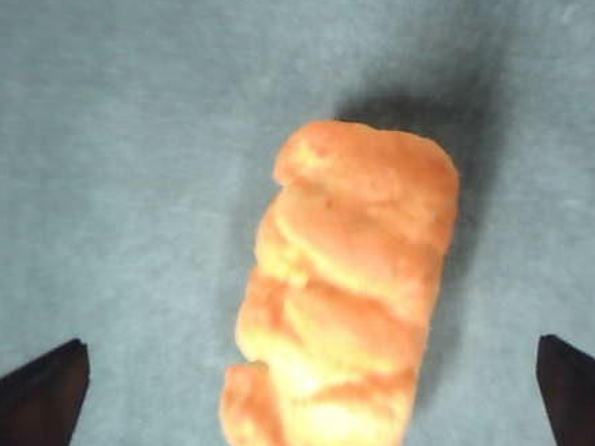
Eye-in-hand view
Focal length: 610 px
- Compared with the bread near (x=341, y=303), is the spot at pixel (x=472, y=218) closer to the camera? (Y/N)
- N
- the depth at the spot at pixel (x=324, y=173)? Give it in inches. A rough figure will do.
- Around 7 in.
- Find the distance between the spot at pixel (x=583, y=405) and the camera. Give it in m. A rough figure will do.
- It's roughly 0.10 m from the lens.
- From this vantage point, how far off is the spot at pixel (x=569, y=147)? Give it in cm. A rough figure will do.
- About 18 cm.
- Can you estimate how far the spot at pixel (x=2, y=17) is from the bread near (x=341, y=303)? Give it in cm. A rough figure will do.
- Approximately 19 cm.
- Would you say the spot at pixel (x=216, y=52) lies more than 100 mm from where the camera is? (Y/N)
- Y
